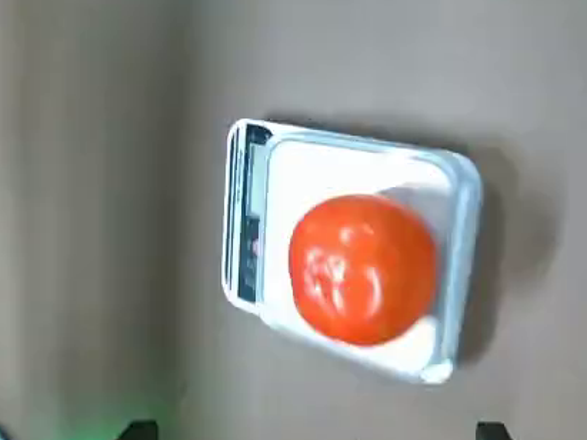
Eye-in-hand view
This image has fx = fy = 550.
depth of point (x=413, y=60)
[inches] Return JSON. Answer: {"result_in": 13.6}
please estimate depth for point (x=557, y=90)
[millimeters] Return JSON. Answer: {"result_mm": 294}
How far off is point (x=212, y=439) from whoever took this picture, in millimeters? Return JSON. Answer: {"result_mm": 527}
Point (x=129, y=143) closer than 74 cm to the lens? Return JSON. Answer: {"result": true}
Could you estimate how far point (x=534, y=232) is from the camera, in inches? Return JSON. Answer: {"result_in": 12.3}
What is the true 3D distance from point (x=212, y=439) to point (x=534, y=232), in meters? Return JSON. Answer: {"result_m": 0.366}
